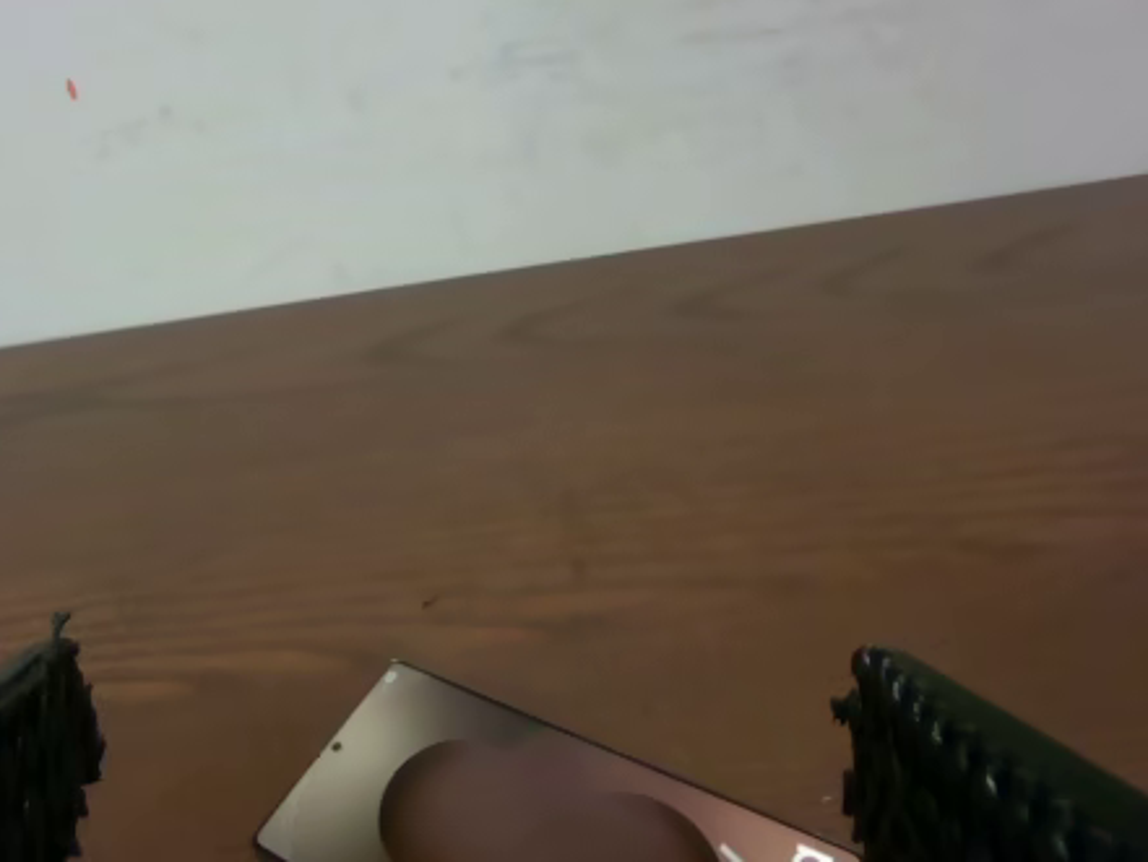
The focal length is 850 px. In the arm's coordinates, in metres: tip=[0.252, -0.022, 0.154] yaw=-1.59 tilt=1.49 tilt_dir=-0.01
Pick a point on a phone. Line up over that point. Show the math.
Phone: at (443, 772)
Going straight down, the gripper lands: below the picture
Offset right in the picture: about -0.033 m
Offset up in the picture: about 0.101 m
Picture right, in the arm's axes = (cos(yaw), sin(yaw)) = (cos(-1.59), sin(-1.59)) = (-0.019, -1.000)
Picture up, in the arm's axes = (-sin(yaw), cos(yaw)) = (1.000, -0.019)
Move = offset right * picture right + offset up * picture up = -0.033 * (-0.019, -1.000) + 0.101 * (1.000, -0.019) = (0.102, 0.031) m
New position = tip + move = (0.252, -0.022) + (0.102, 0.031) = (0.354, 0.009) m
Distance to move = sqrt(0.102^2 + 0.031^2) = 0.107 m
Already lined up (within 0.02 m)? 0.107 >= 0.02, so no
